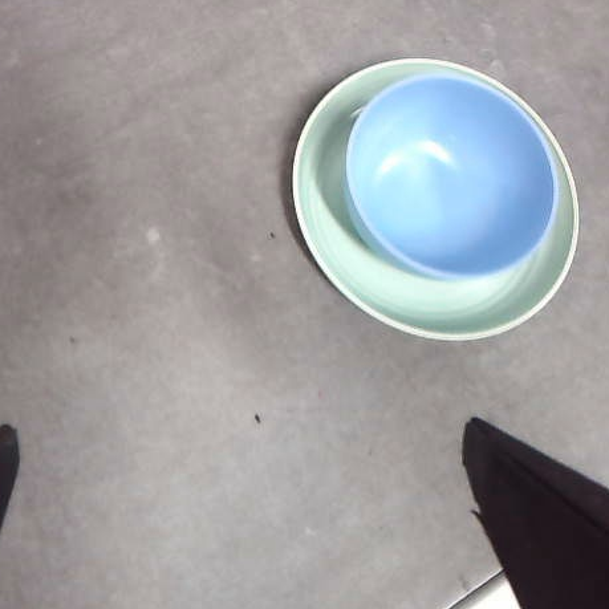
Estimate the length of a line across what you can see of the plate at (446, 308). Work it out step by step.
Actual size ~ 19.8 cm
Opposite edges: (302, 132), (570, 266)
Apparent size = sqrt((570 - 302)**2 + (266 - 132)**2) = 300 px
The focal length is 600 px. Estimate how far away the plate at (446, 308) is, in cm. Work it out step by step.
Depth = focal length * actual size / apparent size = 600 * 19.8 / 300 = 39.6 cm
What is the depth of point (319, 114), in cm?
40.4
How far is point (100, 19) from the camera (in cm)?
42.7
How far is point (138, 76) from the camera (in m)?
0.421
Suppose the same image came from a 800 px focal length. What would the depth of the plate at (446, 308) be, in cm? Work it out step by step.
Depth = focal length * actual size / apparent size = 800 * 19.8 / 300 = 52.8 cm
